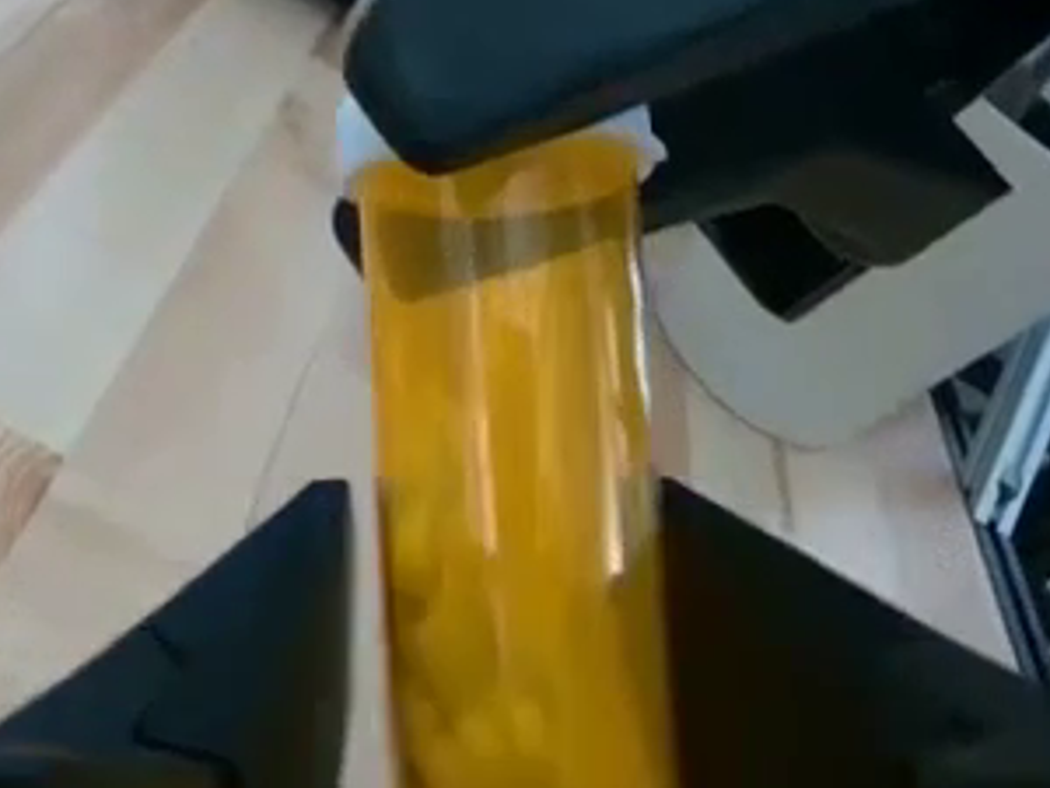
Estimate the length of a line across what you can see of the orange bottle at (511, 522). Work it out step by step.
True span ≈ 2.1 cm
Opposite edges: (379, 531), (655, 513)
Apparent span = √((655 - 379)² + (531 - 513)²) = 277 px
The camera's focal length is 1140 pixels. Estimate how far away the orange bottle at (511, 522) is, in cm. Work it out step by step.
Distance = focal length × true span / apparent span = 1140 × 2.1 / 277 = 8.6 cm
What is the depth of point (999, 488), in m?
0.463
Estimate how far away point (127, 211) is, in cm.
32.5
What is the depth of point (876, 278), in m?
0.357
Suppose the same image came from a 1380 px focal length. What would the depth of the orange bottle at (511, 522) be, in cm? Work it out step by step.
Distance = focal length × true span / apparent span = 1380 × 2.1 / 277 = 10.5 cm
